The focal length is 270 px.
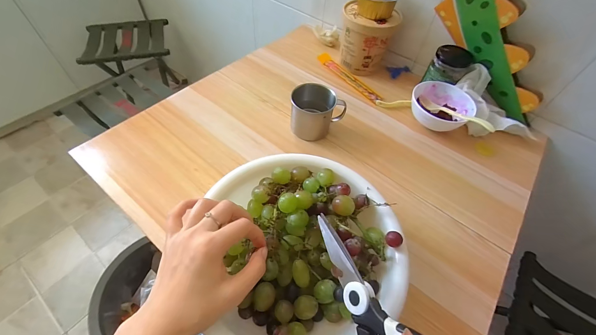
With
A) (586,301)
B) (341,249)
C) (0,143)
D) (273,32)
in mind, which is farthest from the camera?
(0,143)

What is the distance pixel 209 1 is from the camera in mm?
1144

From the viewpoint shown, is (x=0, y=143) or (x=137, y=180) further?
(x=0, y=143)

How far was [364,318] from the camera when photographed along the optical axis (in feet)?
0.681

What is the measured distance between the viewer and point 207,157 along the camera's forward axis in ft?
1.380

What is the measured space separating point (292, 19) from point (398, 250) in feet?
2.597

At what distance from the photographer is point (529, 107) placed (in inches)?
18.45

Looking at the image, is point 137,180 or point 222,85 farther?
point 222,85

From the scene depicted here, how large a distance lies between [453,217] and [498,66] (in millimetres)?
295

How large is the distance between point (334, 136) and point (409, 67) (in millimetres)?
278

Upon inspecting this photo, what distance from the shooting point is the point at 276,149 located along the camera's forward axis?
0.455 metres

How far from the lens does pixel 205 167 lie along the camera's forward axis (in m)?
0.413

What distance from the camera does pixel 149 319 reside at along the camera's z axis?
8.09 inches

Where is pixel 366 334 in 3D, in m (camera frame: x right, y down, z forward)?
(0.053, 0.128, 0.204)

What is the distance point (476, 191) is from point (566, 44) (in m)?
0.296

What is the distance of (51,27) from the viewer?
1.093m

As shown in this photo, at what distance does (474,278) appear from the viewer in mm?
350

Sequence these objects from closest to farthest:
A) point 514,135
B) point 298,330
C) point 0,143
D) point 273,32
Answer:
point 298,330
point 514,135
point 273,32
point 0,143

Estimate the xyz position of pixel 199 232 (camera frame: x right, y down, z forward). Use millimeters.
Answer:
(-85, 56, 232)

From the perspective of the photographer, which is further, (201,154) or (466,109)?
(466,109)

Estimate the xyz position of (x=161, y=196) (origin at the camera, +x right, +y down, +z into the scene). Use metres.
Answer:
(-0.195, 0.041, 0.380)

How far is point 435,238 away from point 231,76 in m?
0.472

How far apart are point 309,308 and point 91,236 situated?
2.972ft
